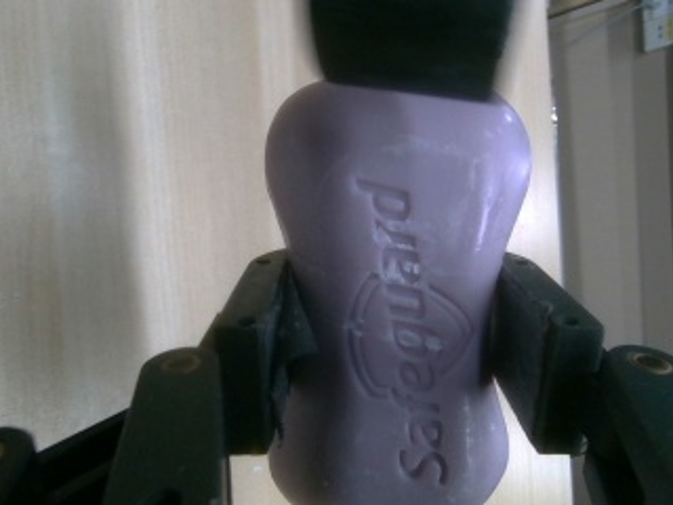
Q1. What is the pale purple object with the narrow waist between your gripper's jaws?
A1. It is a bar of soap.

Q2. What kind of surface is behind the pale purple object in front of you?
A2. A light wood-grain surface

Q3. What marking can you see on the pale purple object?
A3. The word "Safeguard" and a shield-like outline

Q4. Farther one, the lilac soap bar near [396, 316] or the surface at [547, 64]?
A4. the surface at [547, 64]

